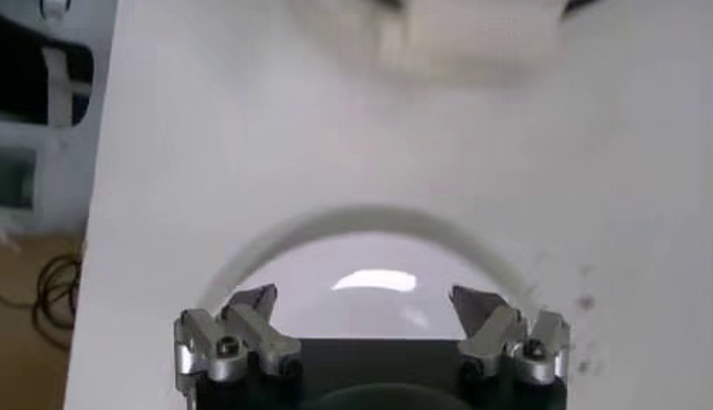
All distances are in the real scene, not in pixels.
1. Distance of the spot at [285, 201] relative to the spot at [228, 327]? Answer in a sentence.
The spot at [285, 201] lies at a distance from the spot at [228, 327] of about 23.0 centimeters.
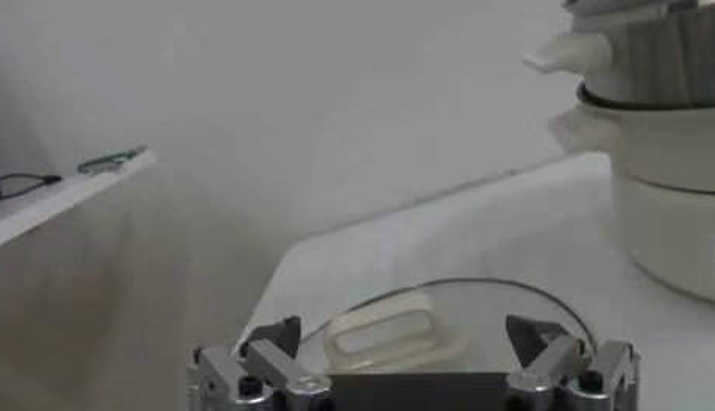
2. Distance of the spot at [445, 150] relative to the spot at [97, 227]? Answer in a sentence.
The spot at [445, 150] lies at a distance from the spot at [97, 227] of about 57.3 centimeters.
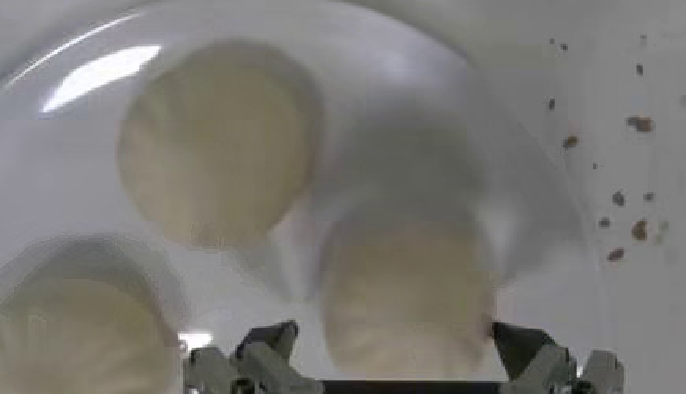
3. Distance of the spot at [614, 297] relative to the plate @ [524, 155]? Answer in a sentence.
The spot at [614, 297] lies at a distance from the plate @ [524, 155] of about 8.9 centimeters.
